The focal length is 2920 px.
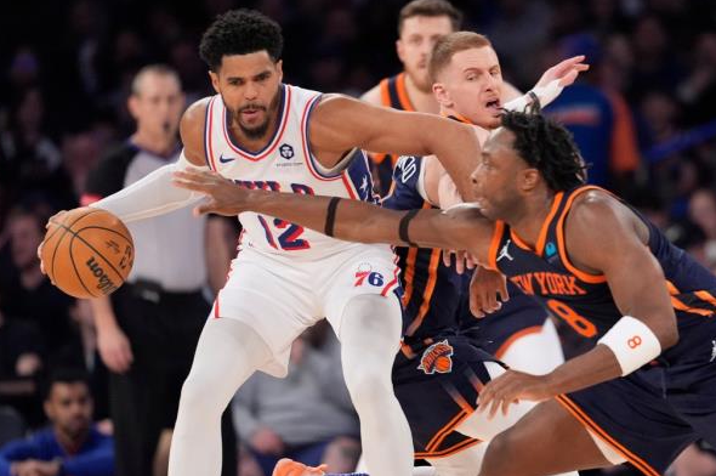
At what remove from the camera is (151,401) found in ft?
50.2

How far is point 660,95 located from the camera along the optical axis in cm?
2191

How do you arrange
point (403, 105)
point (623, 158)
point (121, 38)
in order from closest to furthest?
point (403, 105) < point (623, 158) < point (121, 38)

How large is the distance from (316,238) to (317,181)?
0.76ft

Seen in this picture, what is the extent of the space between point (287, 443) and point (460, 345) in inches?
203

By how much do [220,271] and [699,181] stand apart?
5756 millimetres

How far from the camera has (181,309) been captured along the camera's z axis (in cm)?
1541

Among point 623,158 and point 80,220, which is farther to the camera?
point 623,158

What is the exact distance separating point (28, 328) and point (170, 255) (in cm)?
312

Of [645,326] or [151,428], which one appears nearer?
[645,326]

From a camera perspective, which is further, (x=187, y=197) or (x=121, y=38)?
(x=121, y=38)

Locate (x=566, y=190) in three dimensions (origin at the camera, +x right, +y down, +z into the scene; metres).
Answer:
(0.73, -0.17, 10.30)

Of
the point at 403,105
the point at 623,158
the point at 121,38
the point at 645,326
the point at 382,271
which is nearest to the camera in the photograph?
the point at 645,326

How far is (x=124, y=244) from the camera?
38.0 feet

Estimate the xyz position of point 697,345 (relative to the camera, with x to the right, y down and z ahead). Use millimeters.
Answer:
(1231, 390, 10597)

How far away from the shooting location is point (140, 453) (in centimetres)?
1520

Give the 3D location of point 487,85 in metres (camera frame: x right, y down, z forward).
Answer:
(0.56, -0.66, 12.59)

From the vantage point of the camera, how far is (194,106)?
1185 cm

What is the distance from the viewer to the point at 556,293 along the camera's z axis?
10.5 metres

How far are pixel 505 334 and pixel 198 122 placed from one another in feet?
8.53

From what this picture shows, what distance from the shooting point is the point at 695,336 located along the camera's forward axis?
1060cm

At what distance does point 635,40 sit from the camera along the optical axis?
23331mm

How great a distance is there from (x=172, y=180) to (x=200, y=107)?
856 millimetres
